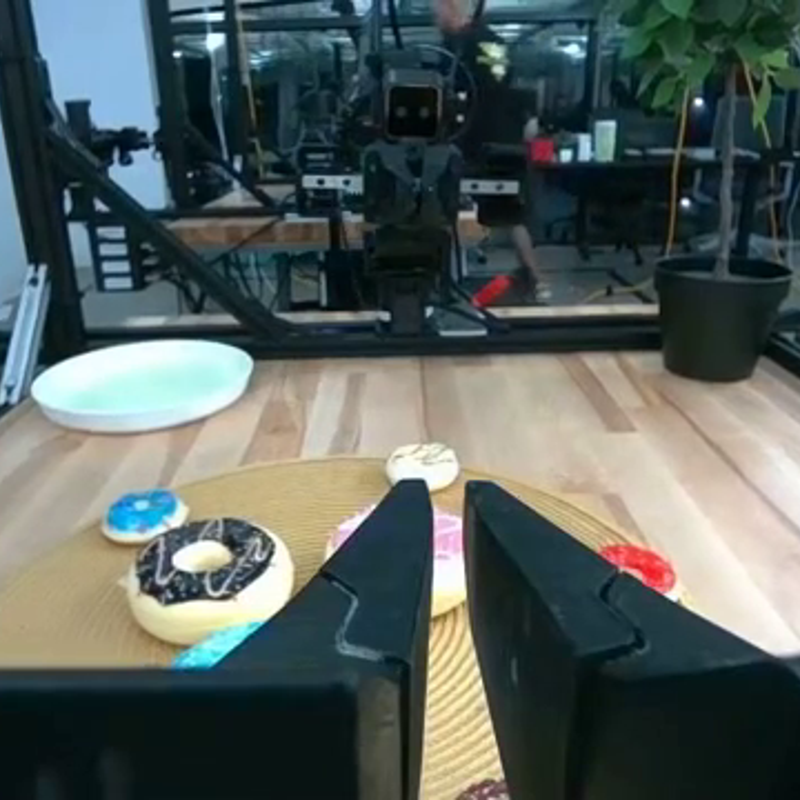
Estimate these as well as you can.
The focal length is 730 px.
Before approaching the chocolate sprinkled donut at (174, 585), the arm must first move 11.1 centimetres left and 14.3 centimetres down.
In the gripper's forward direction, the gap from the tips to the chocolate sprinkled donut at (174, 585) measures 18.6 centimetres.
